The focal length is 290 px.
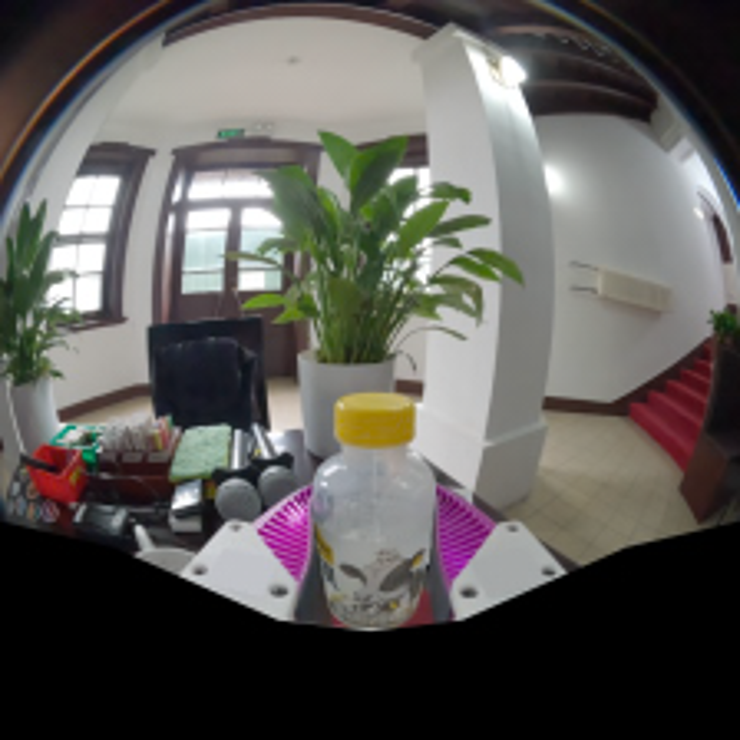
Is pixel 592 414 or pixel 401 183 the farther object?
pixel 592 414

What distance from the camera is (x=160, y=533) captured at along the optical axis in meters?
0.218

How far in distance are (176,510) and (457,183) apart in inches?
53.92

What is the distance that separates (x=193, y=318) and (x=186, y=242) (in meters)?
0.947

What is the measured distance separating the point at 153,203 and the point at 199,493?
354.8 centimetres

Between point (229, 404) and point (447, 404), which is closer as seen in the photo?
point (229, 404)

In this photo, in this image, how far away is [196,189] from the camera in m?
2.519

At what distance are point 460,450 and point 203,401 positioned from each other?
3.299 feet

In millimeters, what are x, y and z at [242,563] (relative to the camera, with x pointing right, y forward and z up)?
(-41, 70, -63)

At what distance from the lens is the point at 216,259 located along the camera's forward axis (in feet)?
9.486

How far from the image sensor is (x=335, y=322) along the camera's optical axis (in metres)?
0.434

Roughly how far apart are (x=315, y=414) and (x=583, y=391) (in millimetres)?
3029

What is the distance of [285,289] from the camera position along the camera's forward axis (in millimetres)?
3279

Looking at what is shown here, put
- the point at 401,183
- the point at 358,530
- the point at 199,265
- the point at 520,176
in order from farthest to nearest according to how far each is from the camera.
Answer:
the point at 199,265, the point at 520,176, the point at 401,183, the point at 358,530

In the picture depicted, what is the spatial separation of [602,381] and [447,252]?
2.472m

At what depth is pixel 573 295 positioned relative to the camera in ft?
7.506

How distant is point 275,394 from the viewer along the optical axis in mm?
2824

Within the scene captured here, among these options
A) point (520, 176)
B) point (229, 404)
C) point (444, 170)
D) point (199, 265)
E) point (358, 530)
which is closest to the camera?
point (358, 530)

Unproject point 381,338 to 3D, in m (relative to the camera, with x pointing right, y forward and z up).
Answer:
(0.017, 0.469, 0.049)

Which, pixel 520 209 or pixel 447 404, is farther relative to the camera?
pixel 447 404

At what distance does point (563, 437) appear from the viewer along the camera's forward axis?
1960mm

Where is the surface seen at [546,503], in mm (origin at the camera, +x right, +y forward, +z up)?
(947, 1213, -727)

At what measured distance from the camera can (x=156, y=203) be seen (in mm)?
2117
